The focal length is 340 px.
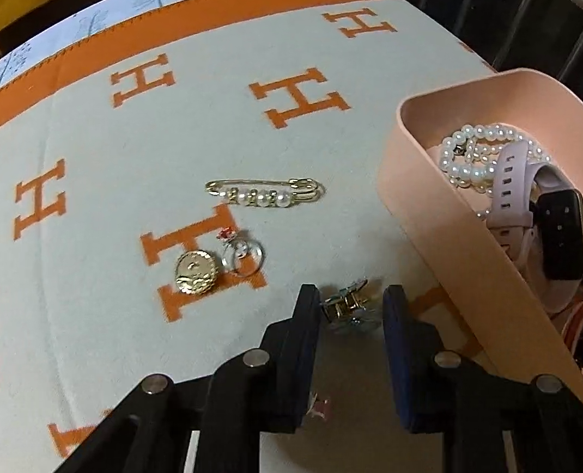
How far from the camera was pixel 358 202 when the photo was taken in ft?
0.503

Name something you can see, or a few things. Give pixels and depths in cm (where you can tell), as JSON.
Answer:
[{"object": "pearl necklace", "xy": [473, 156]}, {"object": "gold round brooch", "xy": [195, 273], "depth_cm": 13.9}, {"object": "pearl safety-pin brooch", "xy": [266, 192], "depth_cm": 15.4}, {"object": "small metal clip", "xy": [348, 308], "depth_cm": 12.3}, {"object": "pink tray", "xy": [402, 191], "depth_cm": 13.1}, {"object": "watch", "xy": [555, 229], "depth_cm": 11.9}]

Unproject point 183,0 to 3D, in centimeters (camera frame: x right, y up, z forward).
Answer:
(-11.8, 22.6, 25.8)

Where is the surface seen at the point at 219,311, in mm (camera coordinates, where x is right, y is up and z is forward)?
(-30, -31, 133)

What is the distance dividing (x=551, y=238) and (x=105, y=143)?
0.248 m

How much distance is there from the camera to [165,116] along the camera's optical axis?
0.597ft

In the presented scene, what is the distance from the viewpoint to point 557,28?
0.299 meters

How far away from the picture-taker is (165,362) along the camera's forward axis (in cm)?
12.4

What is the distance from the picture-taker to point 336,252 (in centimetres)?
14.3

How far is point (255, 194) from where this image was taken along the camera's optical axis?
0.507 feet

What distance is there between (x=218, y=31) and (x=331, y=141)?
14.5 cm

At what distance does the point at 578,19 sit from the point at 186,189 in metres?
0.527

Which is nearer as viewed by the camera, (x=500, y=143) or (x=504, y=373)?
(x=504, y=373)

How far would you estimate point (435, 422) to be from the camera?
0.064m

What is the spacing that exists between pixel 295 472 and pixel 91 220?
0.149 m

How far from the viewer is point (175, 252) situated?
145mm

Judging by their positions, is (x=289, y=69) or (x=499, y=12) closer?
(x=289, y=69)

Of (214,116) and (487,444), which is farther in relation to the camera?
(214,116)
